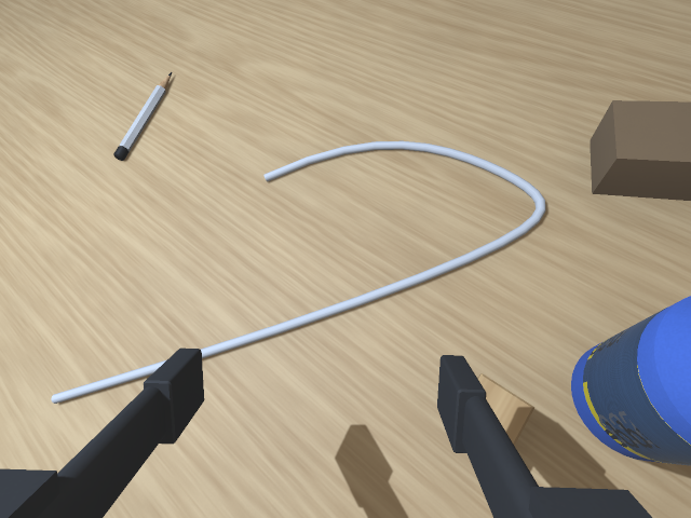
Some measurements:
closer one (the pencil at [141, 120], the block at [642, 150]): the block
nearest pick (the point at [251, 54], the point at [392, 124]): the point at [392, 124]
more remote of the point at [17, 127] and the point at [682, 253]: the point at [17, 127]
